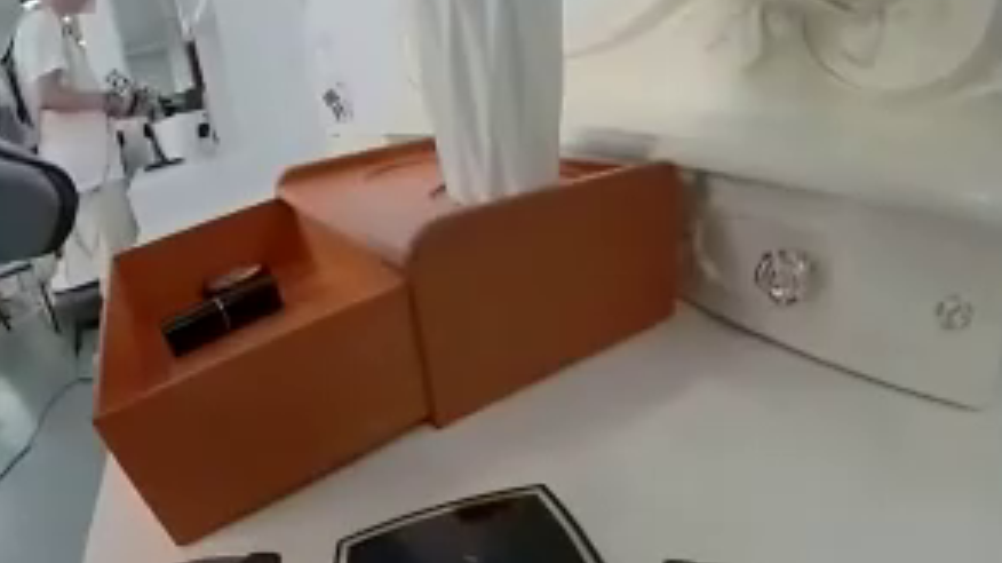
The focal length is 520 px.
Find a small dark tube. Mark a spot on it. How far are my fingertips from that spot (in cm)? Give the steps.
Where the fingertips would meet: at (433, 556), depth ≈ 10.7 cm
Small dark tube: at (224, 314), depth ≈ 29.6 cm
Ahead = object depth - fingertip depth = 29.6 - 10.7 = 18.9 cm
Right of the fingertips ≈ -13.8 cm
Down from the fingertips ≈ -5.2 cm
Total distance = √(ahead² + right² + down²) = √(18.9² + (-13.8)² + (-5.2)²) = 24.0 cm
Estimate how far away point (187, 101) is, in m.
2.383
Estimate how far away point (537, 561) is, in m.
0.121
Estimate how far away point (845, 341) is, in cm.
19.1
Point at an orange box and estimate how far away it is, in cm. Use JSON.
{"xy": [276, 403], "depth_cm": 16.2}
